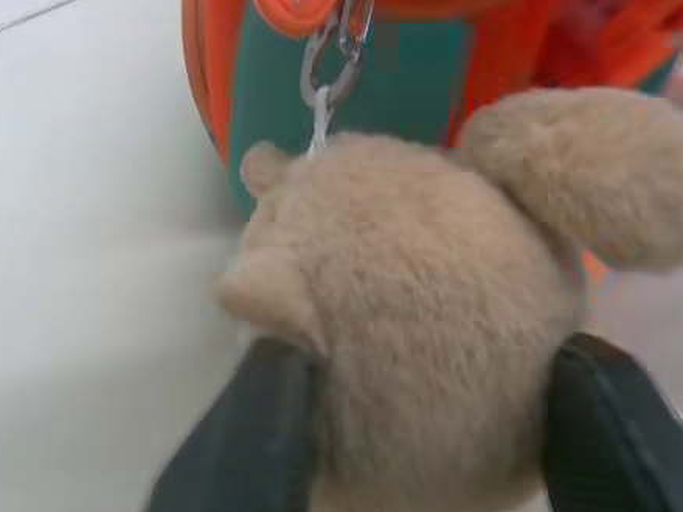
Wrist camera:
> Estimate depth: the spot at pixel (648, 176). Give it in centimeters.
Approx. 8.6 cm.
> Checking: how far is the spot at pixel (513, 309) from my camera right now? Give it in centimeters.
Approx. 8.2 cm.
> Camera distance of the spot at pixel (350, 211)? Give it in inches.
Approx. 3.5 in.
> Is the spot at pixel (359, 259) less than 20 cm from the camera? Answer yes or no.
Yes.
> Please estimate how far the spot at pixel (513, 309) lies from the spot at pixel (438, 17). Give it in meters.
Approx. 0.065 m.
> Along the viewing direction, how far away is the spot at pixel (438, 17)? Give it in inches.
Approx. 4.7 in.
